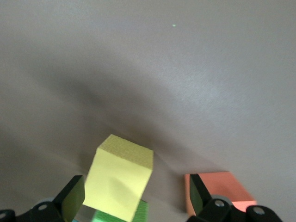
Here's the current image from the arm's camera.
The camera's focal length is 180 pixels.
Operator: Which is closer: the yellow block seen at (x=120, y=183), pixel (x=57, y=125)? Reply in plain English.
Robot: Between the yellow block seen at (x=120, y=183) and pixel (x=57, y=125), the one that comes first in depth is the yellow block seen at (x=120, y=183).
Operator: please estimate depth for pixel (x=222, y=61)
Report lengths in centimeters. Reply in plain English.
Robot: Pixel (x=222, y=61) appears at a camera distance of 21.3cm.
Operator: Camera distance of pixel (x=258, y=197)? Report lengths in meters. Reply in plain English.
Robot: From where the picture was taken, pixel (x=258, y=197) is about 0.232m away.
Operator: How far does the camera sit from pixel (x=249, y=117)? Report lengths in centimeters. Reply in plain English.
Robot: Along the camera's viewing axis, pixel (x=249, y=117) is 21.9cm out.
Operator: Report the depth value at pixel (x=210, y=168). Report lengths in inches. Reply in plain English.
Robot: Pixel (x=210, y=168) has a depth from the camera of 9.1in.
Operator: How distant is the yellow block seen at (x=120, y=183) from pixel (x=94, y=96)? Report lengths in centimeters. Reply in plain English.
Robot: The yellow block seen at (x=120, y=183) lies at a distance from pixel (x=94, y=96) of about 11.2cm.
